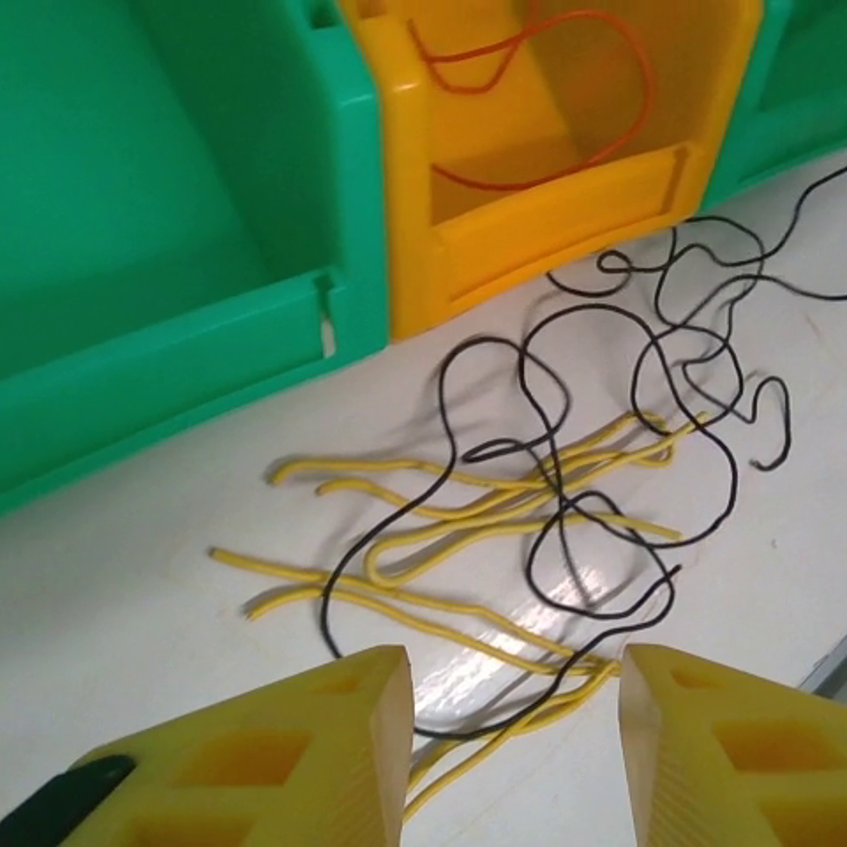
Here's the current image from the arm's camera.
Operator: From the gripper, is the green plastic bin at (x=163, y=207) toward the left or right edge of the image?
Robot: left
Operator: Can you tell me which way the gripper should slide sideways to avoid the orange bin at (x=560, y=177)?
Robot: left
